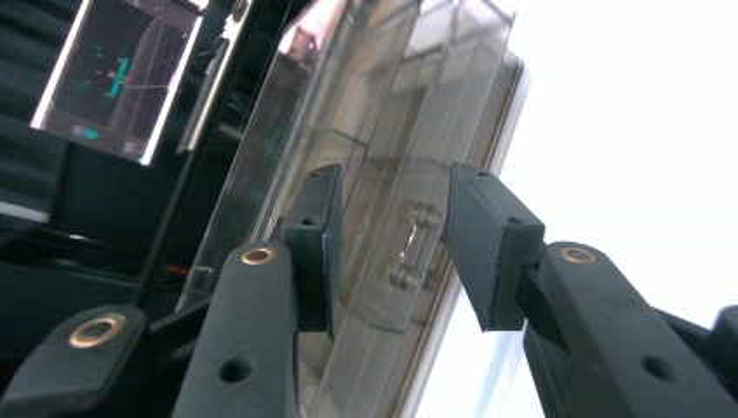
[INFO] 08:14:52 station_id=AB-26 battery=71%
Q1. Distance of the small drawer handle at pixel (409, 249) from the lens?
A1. ~19 cm.

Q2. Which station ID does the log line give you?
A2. Station ID AB-26.

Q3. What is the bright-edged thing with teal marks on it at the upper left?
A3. It looks like a lit display screen.

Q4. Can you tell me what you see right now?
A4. I see the two dark jaws of my gripper in front of clear plastic drawers or bins, with a bright white surface on the right and a lit screen in the dark area at the upper left.

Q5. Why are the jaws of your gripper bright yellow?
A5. They aren't yellow; they're dark grey.

